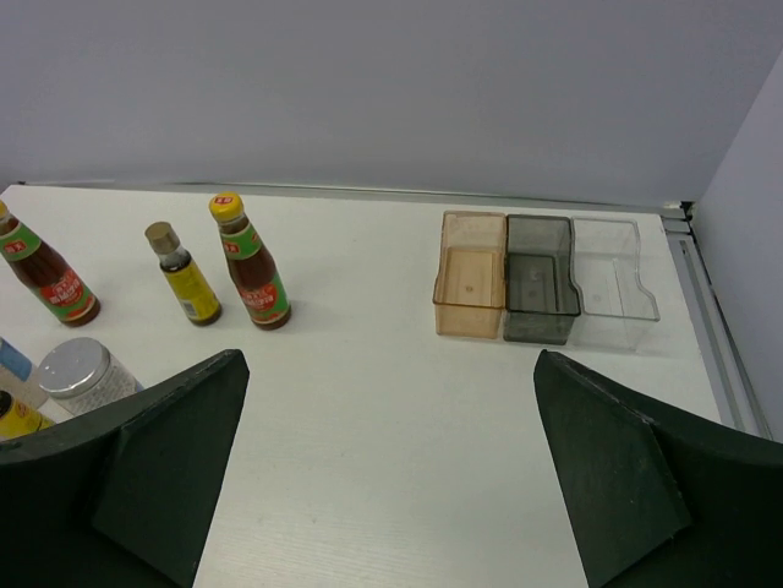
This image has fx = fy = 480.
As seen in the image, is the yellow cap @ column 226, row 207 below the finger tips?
No.
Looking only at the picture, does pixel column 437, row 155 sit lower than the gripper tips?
No.
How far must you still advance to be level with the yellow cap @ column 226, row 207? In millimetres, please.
293 mm in the pointing direction.
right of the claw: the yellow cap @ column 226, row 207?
no
